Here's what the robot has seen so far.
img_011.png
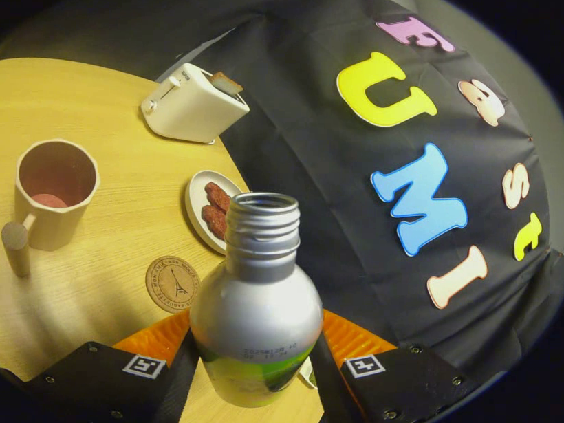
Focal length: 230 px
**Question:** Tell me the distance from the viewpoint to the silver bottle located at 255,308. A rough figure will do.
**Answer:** approx. 79 mm

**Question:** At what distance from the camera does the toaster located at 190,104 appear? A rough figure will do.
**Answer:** approx. 351 mm

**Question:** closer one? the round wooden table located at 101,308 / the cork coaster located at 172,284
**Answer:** the round wooden table

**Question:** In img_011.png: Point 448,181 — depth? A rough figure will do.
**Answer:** approx. 566 mm

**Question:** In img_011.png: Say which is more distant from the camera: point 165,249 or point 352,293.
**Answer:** point 352,293

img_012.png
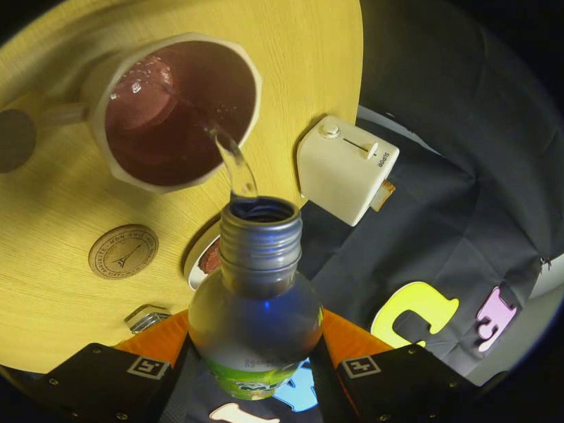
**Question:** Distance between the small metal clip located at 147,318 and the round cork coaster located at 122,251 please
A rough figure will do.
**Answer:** approx. 166 mm

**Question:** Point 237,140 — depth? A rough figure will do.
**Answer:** approx. 109 mm

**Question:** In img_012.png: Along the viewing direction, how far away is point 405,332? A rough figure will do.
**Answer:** approx. 515 mm

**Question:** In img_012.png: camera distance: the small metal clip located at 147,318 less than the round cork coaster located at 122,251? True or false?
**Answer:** false

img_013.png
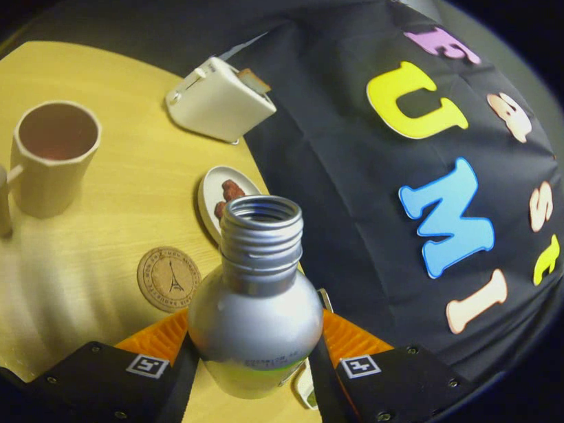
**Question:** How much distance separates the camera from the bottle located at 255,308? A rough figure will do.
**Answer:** approx. 80 mm

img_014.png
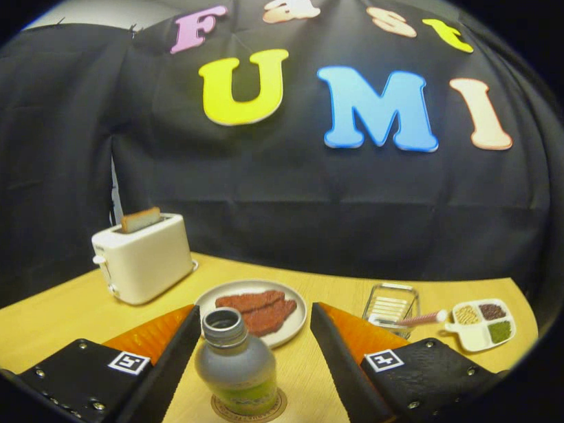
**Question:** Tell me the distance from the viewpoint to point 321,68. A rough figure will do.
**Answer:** approx. 492 mm

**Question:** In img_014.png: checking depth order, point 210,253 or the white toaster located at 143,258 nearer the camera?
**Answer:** the white toaster located at 143,258

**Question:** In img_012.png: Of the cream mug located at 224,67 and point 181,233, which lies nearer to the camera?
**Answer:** the cream mug located at 224,67

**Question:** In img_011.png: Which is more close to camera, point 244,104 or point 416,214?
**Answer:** point 244,104

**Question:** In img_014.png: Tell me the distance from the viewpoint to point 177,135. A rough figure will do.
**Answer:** approx. 621 mm

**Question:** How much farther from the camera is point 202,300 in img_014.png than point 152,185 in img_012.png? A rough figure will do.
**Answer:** 270 mm

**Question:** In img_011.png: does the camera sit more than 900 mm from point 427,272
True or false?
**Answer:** false

